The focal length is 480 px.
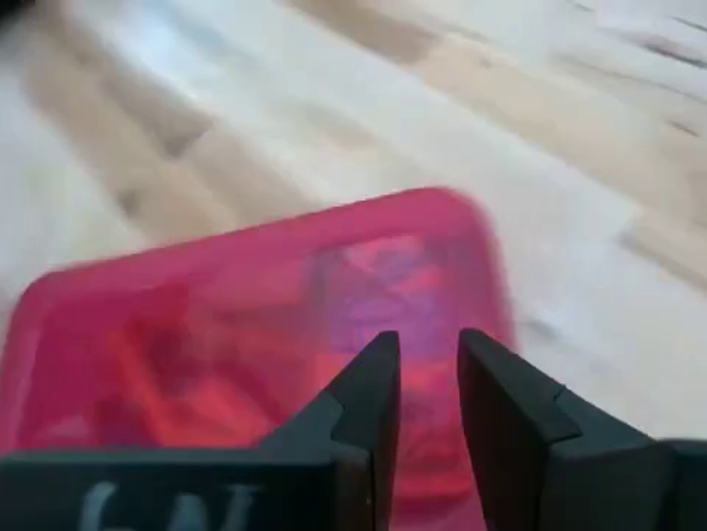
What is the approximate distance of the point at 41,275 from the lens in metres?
0.295

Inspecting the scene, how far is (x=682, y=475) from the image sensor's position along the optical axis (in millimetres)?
34

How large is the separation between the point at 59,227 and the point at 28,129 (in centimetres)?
10.5

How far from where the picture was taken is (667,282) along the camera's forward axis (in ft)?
0.662

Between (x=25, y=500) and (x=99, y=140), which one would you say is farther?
(x=99, y=140)

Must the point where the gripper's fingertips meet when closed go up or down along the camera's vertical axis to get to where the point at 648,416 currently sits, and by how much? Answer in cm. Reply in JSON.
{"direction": "down", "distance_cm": 4.1}

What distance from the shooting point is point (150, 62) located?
35.5 centimetres

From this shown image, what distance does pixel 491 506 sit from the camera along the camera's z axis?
79mm

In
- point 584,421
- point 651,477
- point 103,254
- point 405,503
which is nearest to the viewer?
point 651,477

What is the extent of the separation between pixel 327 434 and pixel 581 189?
0.214 metres

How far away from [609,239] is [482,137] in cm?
8.5

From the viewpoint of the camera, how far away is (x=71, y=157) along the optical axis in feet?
1.097

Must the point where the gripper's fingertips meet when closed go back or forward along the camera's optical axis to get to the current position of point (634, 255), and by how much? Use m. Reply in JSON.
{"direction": "forward", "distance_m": 0.103}

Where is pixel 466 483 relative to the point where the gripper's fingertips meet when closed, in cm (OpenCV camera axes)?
(2.6, 6.3, 6.8)

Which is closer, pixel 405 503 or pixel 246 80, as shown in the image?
pixel 405 503

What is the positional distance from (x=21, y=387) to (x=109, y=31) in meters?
0.277

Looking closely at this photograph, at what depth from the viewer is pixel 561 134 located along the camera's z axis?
24.5cm

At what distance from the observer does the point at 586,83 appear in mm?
253

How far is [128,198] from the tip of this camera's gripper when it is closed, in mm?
258

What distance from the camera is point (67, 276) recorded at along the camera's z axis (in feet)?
0.937

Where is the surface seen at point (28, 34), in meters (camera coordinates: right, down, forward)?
(-0.270, -0.192, 0.409)

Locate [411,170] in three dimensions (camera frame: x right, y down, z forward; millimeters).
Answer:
(32, -51, 257)

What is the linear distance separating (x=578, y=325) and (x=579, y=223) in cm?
5.2

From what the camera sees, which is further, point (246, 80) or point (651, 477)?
point (246, 80)

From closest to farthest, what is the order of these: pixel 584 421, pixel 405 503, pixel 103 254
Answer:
pixel 584 421 < pixel 405 503 < pixel 103 254

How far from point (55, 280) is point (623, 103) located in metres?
0.334

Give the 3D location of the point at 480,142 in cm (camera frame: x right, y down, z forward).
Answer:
(6.9, -6.7, 25.5)
